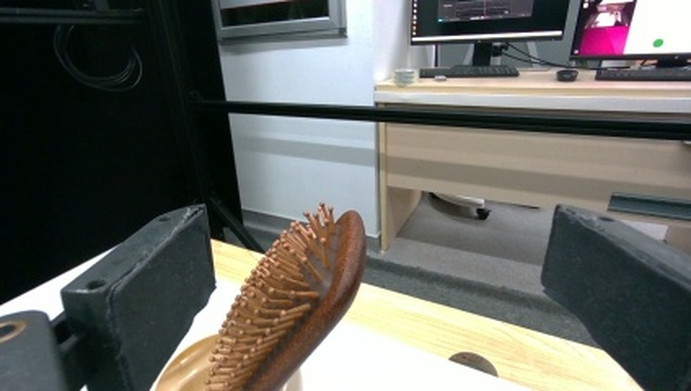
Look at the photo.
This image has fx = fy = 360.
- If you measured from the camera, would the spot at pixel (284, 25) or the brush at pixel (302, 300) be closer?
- The brush at pixel (302, 300)
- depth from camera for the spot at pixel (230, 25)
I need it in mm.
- Approx. 1479 mm
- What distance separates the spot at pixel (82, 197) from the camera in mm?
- Approx. 1258 mm
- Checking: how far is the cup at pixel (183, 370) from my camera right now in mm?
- Approx. 239 mm
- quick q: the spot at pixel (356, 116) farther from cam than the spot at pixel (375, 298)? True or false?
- True
